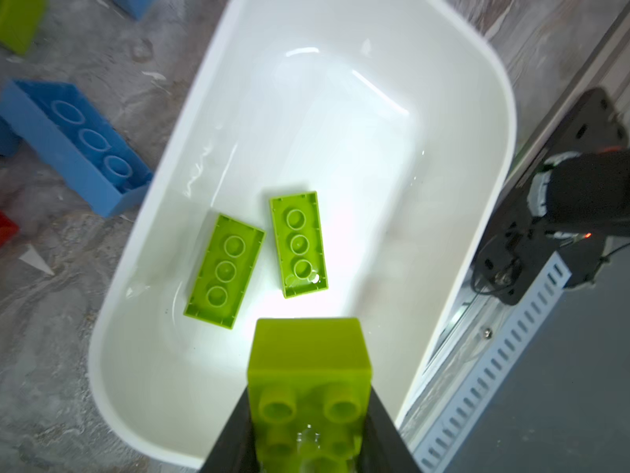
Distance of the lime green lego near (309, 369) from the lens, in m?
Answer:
Around 0.065m
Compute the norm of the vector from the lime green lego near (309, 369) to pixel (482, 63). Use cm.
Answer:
Around 17.9cm
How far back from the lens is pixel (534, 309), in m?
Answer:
Around 0.267m
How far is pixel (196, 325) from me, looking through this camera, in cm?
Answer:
Around 17.7cm
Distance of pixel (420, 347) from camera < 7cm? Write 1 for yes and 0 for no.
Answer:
0
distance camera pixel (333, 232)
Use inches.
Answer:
Around 7.8in
